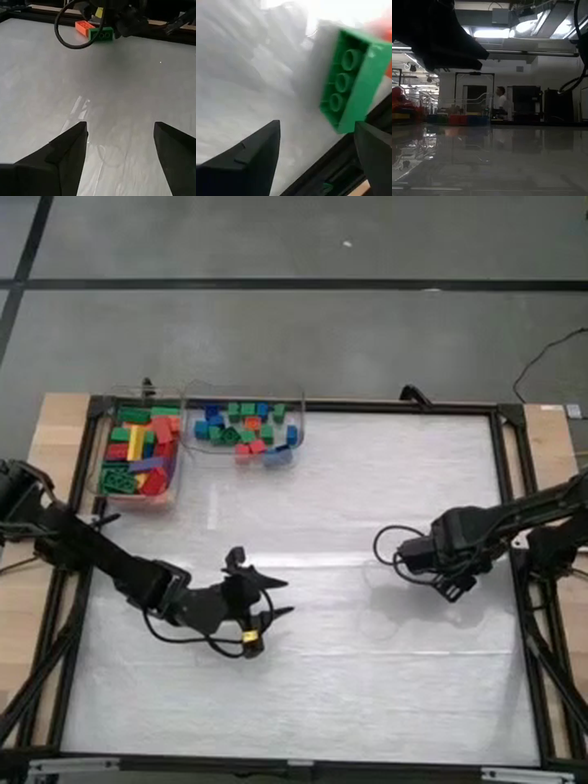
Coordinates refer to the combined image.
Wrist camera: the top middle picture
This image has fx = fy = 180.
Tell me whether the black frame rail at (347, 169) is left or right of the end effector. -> Right.
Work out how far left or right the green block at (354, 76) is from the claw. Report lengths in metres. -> 0.023 m right.
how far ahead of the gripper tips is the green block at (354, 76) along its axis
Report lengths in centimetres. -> 1.3 cm.
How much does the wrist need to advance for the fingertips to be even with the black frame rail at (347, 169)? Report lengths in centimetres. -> 5.3 cm.
